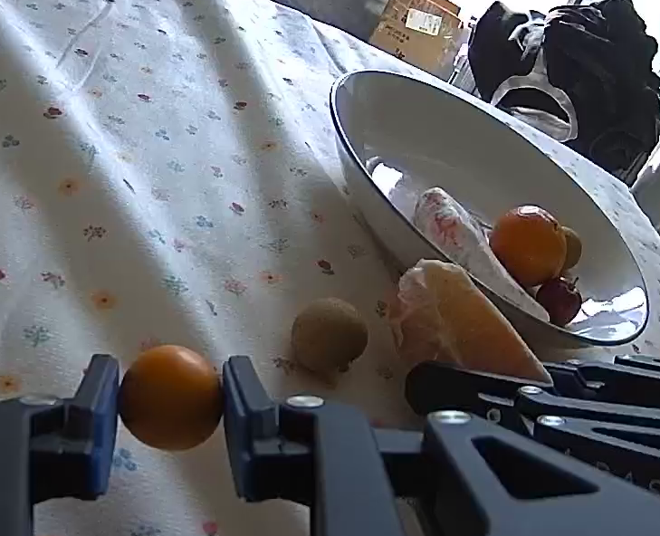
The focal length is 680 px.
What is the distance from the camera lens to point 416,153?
1.278ft

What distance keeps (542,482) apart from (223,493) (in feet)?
0.380

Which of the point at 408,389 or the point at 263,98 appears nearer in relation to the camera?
the point at 408,389

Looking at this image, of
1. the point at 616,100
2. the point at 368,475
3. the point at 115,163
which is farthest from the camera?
the point at 616,100

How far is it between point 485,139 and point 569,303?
0.448ft

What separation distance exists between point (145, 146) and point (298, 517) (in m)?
0.175

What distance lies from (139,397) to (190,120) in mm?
214

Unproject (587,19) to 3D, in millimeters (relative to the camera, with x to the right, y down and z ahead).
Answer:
(553, -485, 1253)

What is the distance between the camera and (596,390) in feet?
0.724

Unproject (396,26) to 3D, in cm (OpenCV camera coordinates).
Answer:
(28.1, -89.9, 244.3)

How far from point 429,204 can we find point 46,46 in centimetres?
20.7

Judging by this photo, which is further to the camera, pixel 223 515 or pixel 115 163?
pixel 115 163

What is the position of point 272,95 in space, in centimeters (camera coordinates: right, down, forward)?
(-3.0, -9.3, 35.8)

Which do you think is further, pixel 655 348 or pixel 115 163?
pixel 655 348

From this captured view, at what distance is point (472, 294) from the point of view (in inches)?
9.35

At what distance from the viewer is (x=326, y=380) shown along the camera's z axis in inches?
9.29

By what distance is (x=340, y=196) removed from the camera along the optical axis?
12.61 inches

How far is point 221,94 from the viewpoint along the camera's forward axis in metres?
0.352

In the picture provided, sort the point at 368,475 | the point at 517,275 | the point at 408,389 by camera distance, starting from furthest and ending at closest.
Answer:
the point at 517,275 → the point at 408,389 → the point at 368,475

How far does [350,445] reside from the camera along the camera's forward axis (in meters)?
0.092

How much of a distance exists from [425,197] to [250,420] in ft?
0.780

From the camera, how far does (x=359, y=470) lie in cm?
8.5

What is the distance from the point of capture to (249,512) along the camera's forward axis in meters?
0.181
